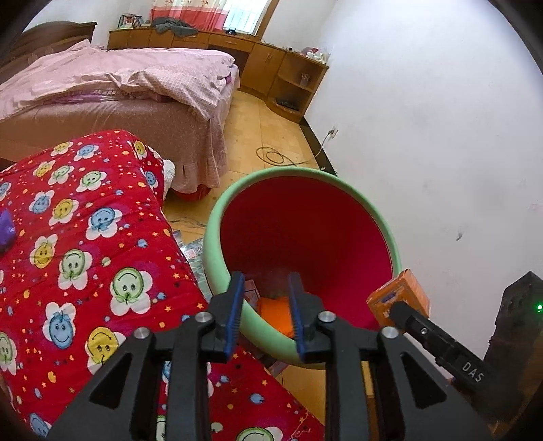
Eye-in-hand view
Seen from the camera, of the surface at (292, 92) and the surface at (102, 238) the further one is the surface at (292, 92).
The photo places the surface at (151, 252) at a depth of 14.7 cm.
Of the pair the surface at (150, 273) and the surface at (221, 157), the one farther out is the surface at (221, 157).
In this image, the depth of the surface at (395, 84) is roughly 86.9 cm.
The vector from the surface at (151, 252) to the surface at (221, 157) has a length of 68.1 cm.
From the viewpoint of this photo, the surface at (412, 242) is 75.3 cm away.
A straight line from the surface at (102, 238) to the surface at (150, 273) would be 5.9 cm long.
